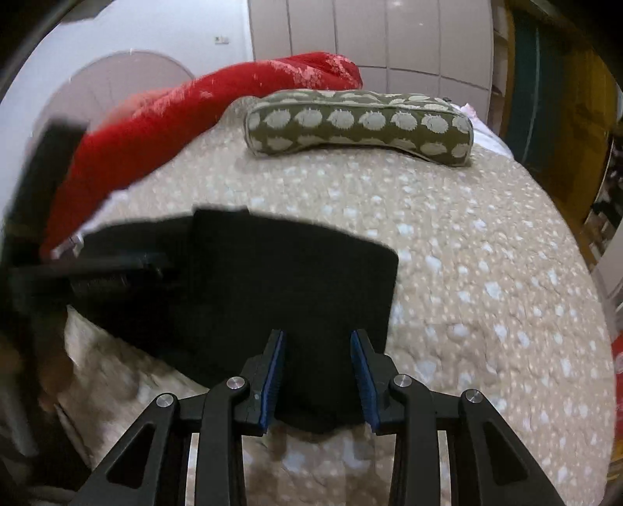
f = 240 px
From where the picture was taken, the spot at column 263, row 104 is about 32.0cm away.
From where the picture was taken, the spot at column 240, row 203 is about 27.5cm away.
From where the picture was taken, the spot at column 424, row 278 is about 17.4cm away.
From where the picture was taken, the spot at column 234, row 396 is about 6.9cm away.
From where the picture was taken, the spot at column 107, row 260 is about 8.5cm away.
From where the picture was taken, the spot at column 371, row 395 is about 7.4cm away.
